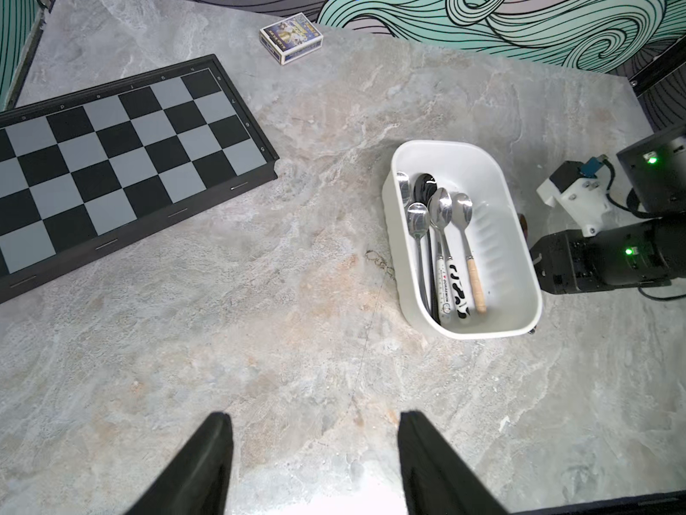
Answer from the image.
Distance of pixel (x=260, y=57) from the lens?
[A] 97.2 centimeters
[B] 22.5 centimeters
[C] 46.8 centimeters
[C] 46.8 centimeters
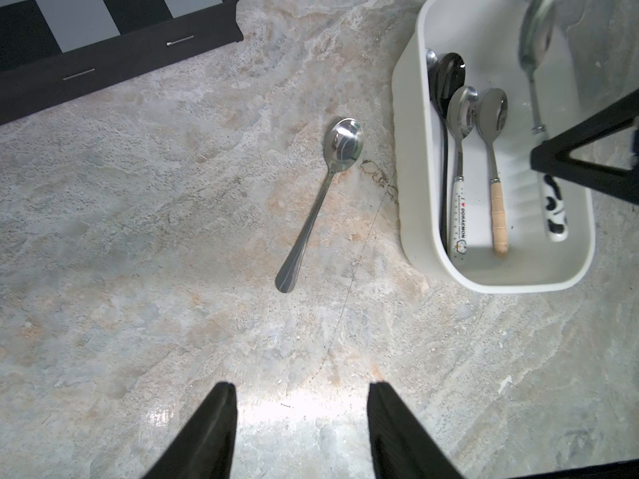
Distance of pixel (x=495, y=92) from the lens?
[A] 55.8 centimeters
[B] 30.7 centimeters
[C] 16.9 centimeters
[B] 30.7 centimeters
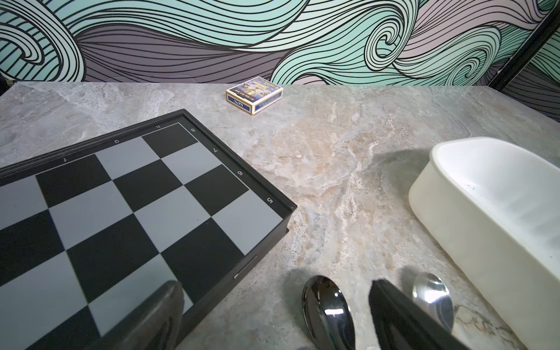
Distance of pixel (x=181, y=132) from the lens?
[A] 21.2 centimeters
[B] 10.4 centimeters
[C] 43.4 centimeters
[A] 21.2 centimeters
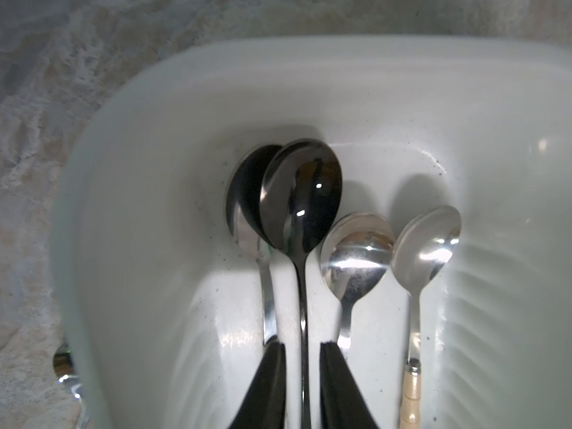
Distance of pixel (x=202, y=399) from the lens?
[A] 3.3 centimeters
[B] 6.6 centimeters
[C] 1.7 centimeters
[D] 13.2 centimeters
[D] 13.2 centimeters
